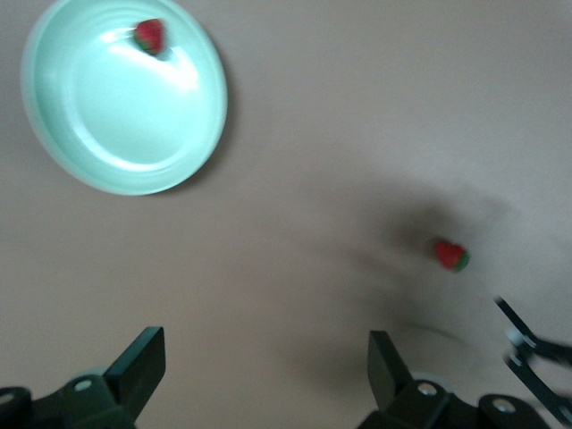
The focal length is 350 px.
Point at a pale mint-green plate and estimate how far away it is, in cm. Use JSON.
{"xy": [130, 120], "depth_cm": 36.9}
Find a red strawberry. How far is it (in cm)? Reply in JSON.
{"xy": [149, 31], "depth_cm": 32.8}
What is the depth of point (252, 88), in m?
0.363
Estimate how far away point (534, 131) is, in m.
0.369
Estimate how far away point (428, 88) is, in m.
0.360
